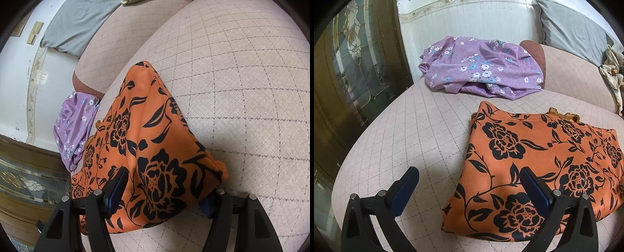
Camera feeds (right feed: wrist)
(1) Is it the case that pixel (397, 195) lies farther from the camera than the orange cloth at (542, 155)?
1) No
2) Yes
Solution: 1) No
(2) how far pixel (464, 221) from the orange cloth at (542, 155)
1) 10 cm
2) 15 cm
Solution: 2) 15 cm
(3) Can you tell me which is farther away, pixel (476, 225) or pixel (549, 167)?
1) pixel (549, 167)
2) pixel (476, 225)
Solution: 1) pixel (549, 167)
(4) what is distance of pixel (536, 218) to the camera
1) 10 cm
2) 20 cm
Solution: 1) 10 cm
